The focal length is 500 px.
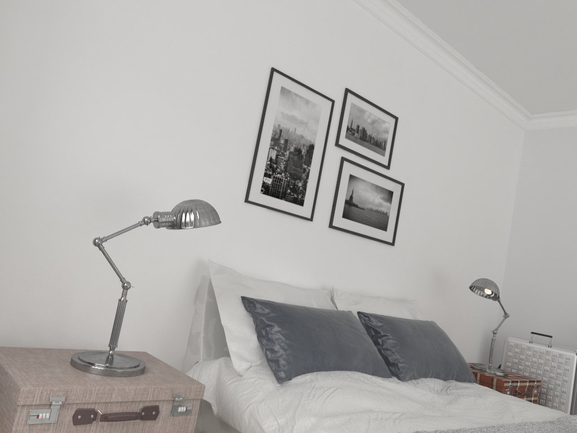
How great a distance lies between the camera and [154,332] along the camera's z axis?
252cm

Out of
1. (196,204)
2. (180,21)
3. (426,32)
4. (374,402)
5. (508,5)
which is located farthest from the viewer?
(426,32)

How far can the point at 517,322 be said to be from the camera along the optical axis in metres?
4.82

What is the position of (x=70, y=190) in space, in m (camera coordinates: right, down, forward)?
(-0.97, -0.12, 2.22)

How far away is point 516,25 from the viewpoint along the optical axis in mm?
3533

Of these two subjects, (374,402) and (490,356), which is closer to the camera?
(374,402)

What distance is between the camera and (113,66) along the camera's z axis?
2318 mm

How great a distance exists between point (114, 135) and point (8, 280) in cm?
78

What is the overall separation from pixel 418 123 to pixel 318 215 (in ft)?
4.23

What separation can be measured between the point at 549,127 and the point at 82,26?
175 inches

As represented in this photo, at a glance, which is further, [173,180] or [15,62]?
[173,180]

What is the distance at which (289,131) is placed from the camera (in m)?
3.04

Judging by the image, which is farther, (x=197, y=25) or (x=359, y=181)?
(x=359, y=181)

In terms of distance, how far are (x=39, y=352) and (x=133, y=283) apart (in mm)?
599

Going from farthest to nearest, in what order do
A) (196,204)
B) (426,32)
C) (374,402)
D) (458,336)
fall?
(458,336), (426,32), (374,402), (196,204)

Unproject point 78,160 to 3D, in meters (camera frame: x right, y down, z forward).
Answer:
(-0.94, -0.25, 2.23)

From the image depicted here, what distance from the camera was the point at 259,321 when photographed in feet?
7.85

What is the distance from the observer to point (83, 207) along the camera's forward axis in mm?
2256

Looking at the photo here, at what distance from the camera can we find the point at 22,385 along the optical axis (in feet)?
4.88

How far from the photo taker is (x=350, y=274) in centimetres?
347

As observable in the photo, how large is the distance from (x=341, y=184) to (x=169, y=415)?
6.51ft

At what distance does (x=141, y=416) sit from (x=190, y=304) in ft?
3.14

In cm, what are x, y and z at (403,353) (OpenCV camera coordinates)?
(65, 78, 285)
